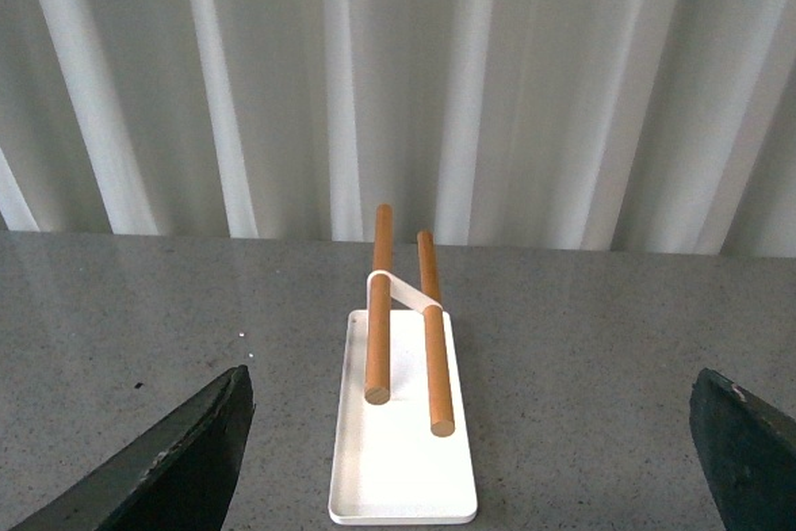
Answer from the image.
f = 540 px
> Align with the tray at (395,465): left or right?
left
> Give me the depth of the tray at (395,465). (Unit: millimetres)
419 millimetres
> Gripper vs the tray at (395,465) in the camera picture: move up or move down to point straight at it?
down
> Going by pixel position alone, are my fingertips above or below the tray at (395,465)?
above
